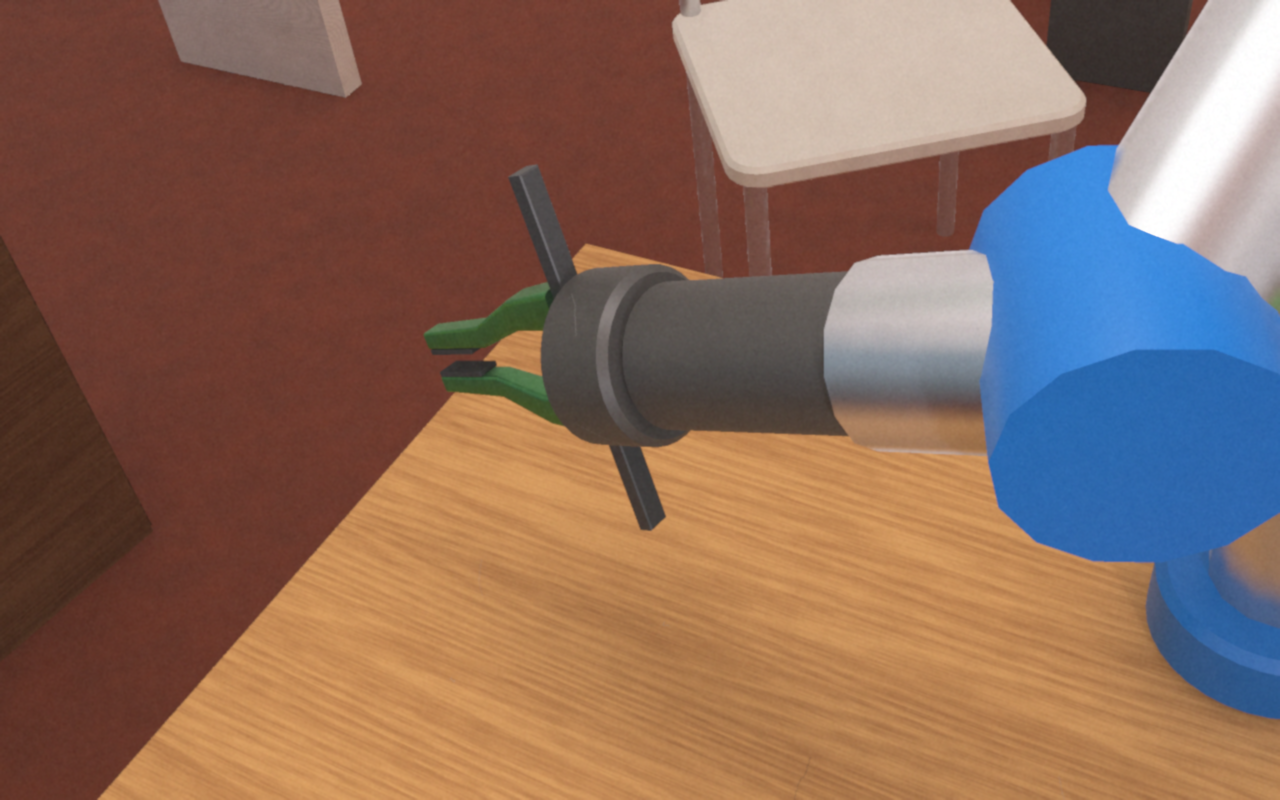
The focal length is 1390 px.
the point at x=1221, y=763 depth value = 53 centimetres
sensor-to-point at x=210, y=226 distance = 247 centimetres
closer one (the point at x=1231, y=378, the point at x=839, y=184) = the point at x=1231, y=378
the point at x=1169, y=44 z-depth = 238 centimetres
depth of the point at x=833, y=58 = 178 centimetres
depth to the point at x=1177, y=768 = 53 centimetres
